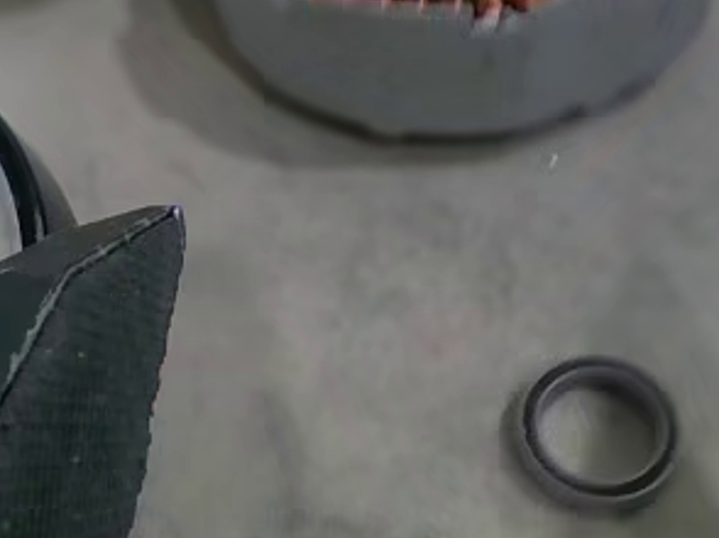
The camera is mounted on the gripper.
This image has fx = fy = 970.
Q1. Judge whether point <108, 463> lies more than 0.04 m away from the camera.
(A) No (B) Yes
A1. (B)

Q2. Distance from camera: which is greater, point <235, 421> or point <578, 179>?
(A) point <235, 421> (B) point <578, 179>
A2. (B)

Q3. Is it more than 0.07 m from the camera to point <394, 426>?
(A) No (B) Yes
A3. (B)

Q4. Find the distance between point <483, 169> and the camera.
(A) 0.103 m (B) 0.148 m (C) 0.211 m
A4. (B)

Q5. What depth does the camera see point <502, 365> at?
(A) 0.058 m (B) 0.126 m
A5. (B)

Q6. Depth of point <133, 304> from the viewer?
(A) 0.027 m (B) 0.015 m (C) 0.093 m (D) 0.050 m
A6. (C)

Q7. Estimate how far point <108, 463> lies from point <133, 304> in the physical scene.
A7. 0.015 m

